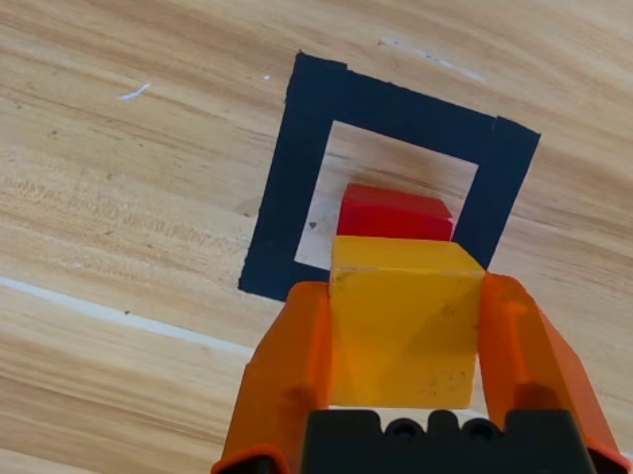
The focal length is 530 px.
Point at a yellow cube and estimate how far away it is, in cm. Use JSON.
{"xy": [404, 295], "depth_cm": 13.8}
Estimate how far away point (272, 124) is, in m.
0.214
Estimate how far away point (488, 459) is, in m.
0.074
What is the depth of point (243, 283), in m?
0.234
